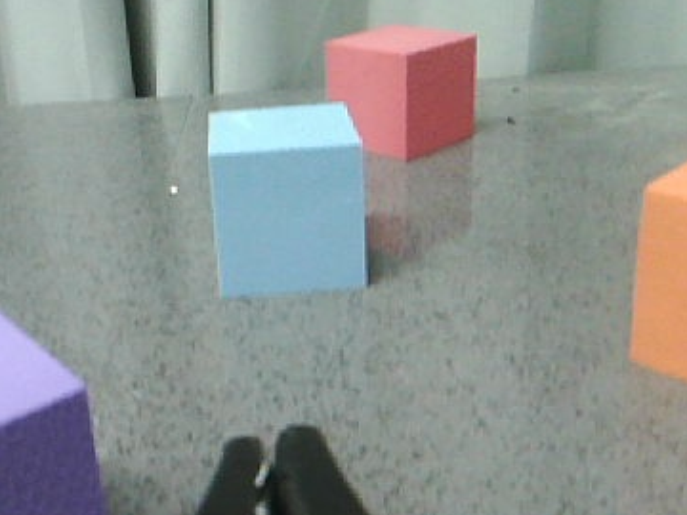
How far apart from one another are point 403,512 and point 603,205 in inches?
9.78

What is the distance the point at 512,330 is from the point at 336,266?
74 millimetres

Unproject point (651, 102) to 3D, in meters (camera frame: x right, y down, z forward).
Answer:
(0.196, -0.099, 0.621)

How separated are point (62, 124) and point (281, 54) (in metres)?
0.172

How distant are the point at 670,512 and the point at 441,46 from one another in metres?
0.322

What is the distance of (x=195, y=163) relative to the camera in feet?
1.767

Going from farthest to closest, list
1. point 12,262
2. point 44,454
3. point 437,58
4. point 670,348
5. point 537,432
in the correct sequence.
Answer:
point 437,58 > point 12,262 > point 670,348 > point 537,432 > point 44,454

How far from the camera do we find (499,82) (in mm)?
681

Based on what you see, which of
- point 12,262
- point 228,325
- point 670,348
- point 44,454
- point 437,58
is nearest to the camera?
point 44,454

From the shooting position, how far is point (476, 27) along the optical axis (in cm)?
69.8

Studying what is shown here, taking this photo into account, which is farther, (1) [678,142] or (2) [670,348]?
(1) [678,142]

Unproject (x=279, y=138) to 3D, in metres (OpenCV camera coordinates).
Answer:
(-0.025, -0.047, 0.370)

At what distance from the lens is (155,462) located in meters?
0.280

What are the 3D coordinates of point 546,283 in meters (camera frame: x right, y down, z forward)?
(0.081, 0.010, 0.385)

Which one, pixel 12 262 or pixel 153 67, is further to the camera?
pixel 153 67

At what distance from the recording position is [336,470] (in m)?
0.102

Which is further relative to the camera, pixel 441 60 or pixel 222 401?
pixel 441 60

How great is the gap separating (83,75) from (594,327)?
1.498 feet

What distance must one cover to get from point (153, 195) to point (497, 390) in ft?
0.807

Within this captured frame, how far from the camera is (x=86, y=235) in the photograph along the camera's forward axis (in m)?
0.445

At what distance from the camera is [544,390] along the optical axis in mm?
312

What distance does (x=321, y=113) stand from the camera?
0.402m

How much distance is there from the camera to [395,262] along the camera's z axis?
1.335 ft
